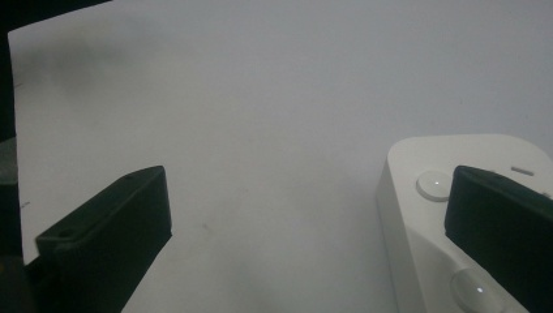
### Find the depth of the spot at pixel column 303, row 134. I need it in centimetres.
19.7cm.

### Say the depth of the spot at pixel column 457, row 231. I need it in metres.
0.090m.

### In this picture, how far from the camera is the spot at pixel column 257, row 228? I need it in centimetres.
15.0cm.

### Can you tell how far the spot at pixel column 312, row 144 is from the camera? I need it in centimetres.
19.0cm.

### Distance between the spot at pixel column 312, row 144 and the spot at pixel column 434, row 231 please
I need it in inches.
3.9in.

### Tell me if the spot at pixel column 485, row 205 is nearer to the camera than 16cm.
Yes.

